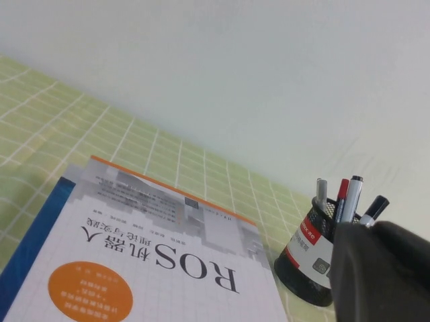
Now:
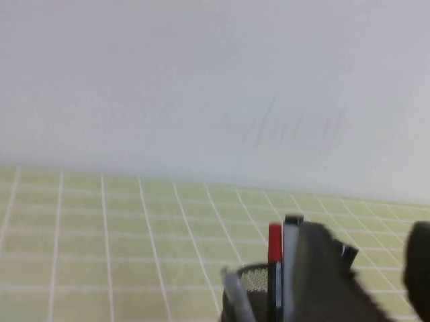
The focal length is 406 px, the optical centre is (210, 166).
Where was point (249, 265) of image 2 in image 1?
on the gripper
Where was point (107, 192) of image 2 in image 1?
[226, 158]
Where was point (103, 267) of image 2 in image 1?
[226, 187]
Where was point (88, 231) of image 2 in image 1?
[217, 170]
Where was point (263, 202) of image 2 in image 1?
hidden
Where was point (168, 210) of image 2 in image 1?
[262, 180]
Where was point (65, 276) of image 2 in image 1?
[207, 182]
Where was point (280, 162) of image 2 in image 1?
hidden
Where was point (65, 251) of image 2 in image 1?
[206, 173]
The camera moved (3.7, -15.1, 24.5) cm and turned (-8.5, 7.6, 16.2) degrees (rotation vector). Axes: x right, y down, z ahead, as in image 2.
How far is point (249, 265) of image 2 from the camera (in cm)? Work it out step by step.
Match in image 1: it moves with the camera, so can't triangulate
Depth by eye: about 8.6 cm
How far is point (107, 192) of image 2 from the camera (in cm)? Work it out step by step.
Match in image 1: (226, 158)
Lens distortion: small
With the camera's turn undone = (226, 158) rotated by (8.5, -7.6, -16.2) degrees = (161, 101)
Disparity in y = 101 - 192 = -91 px
Pixels from centre = 101 - 166 = -65 px
Depth = (focal length * move down - pixels from centre * move ahead) / disparity = (406 * (-15.1) - (-65) * 24.5) / (-91) = (-6130.6 - (-1592.5)) / (-91) = -4538.1 / (-91) = 49.9 cm
